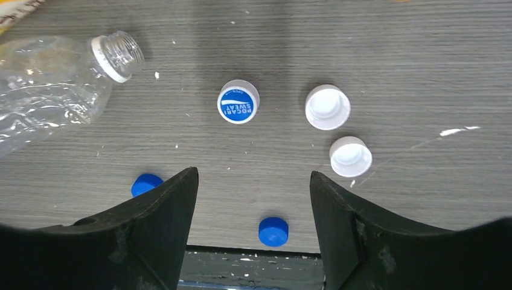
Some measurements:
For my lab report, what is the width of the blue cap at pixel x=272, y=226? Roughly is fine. 3 cm
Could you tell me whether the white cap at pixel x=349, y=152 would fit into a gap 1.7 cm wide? no
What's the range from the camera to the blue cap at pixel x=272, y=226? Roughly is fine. 25 cm
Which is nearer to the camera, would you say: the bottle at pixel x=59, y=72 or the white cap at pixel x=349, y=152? the bottle
